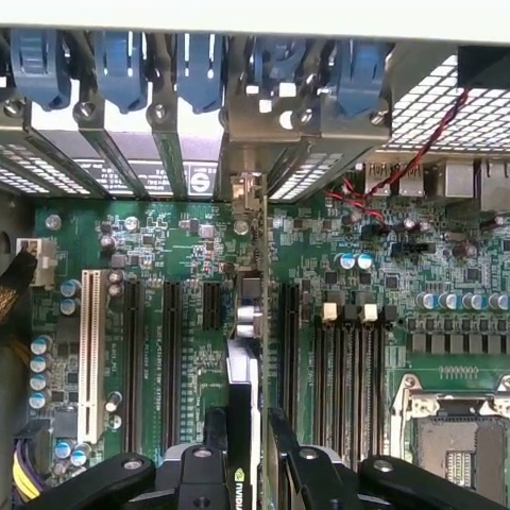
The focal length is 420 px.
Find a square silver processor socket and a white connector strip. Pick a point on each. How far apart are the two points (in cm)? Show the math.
Square silver processor socket: at (453, 436), depth ≈ 22.4 cm
White connector strip: at (94, 355), depth ≈ 21.0 cm
Gap in the image plane ≈ 19.6 cm
Depth gap = 22.4 - 21.0 = 1.4 cm
Straight-line distance = sqrt(gap in the image plane^2 + depth gap^2) = sqrt(19.6^2 + 1.4^2) = 19.6 cm
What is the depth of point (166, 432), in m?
0.220
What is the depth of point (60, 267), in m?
0.223
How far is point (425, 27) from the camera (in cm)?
7.7
